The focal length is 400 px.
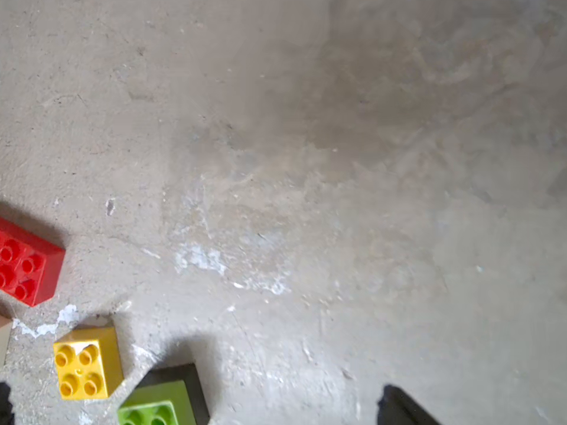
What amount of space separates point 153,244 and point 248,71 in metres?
0.10

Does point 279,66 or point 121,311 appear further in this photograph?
point 121,311

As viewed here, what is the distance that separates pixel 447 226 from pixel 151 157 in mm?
153

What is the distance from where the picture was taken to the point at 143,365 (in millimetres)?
232

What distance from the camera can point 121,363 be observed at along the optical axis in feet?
0.76

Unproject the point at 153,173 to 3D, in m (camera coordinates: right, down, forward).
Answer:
(-0.075, -0.021, 0.219)

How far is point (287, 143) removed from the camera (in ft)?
0.70

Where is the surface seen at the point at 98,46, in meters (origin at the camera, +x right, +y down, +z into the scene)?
(-0.109, -0.092, 0.214)

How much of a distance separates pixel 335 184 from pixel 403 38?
7.2 centimetres

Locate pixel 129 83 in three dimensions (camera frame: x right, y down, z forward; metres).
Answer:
(-0.089, -0.070, 0.215)

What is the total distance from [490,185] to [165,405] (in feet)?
0.59

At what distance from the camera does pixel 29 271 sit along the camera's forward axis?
0.678ft

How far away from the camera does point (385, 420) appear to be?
10.5cm

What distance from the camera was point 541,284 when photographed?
0.698ft

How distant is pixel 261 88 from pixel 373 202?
7.7 centimetres

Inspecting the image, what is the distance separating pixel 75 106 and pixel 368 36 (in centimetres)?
16.7

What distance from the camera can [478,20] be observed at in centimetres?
20.3

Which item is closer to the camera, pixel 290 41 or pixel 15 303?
pixel 290 41

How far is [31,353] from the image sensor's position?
0.24m

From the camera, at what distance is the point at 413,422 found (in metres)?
0.09
